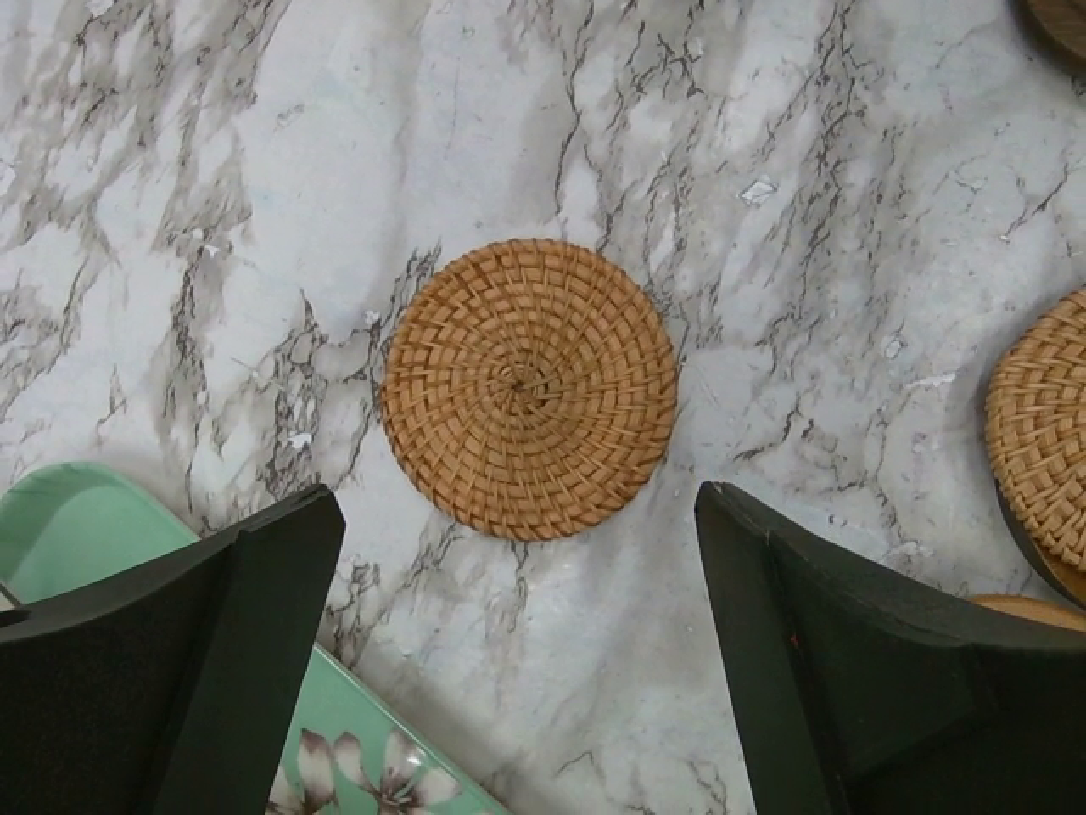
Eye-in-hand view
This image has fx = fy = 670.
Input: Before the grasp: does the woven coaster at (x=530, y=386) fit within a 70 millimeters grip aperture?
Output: No
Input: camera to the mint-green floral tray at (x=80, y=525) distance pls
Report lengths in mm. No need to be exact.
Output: Around 272 millimeters
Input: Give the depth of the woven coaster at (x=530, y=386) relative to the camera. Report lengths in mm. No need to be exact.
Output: Around 236 millimeters
